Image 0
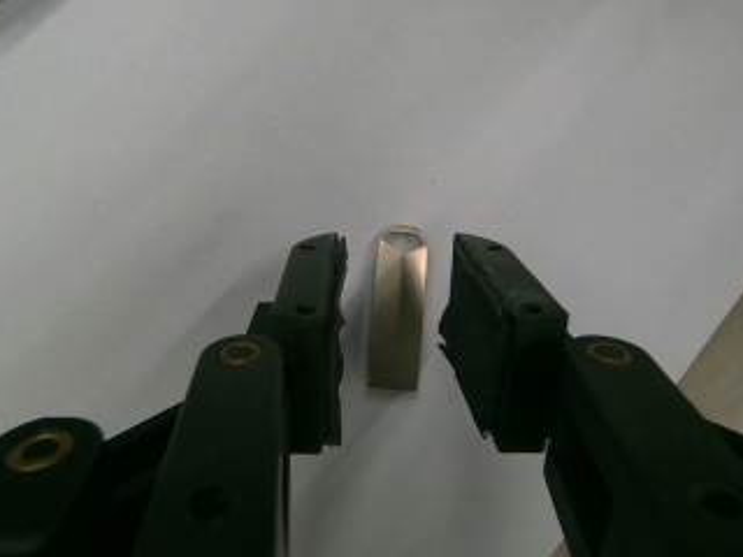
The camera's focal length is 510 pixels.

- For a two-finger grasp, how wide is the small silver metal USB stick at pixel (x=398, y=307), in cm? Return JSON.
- {"answer_cm": 1.2}
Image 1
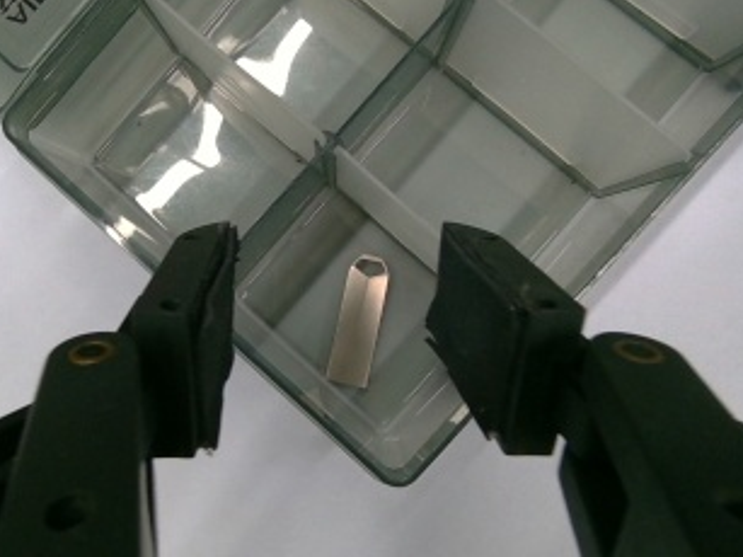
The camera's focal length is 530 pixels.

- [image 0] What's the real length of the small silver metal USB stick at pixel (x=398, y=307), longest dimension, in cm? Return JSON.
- {"answer_cm": 3.8}
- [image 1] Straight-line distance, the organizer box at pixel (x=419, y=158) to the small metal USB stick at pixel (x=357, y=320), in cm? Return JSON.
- {"answer_cm": 5.2}
